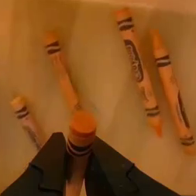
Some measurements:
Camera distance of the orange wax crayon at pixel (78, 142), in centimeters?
Its depth is about 8cm.
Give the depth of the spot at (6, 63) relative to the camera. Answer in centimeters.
Approximately 16cm.
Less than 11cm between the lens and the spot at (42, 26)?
No
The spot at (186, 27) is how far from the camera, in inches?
Looks like 7in.
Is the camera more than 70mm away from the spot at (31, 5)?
Yes
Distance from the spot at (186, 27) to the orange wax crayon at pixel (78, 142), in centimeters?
Roughly 12cm.
